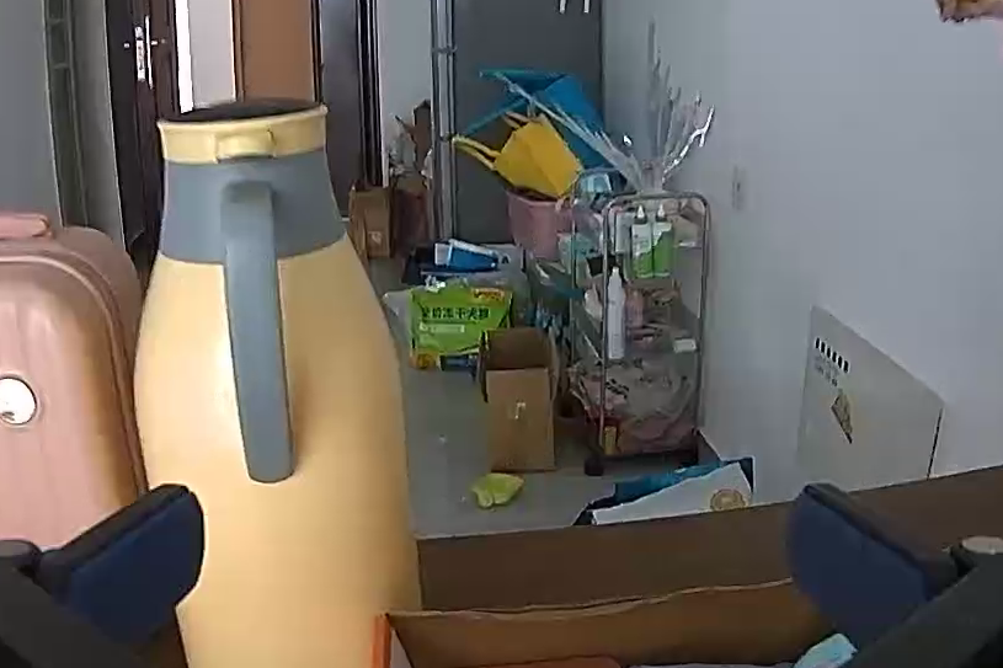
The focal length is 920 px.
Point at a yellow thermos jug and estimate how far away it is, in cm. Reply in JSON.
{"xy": [268, 384], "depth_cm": 35.7}
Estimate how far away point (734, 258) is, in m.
1.973
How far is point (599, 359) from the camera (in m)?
2.197
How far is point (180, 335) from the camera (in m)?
0.398
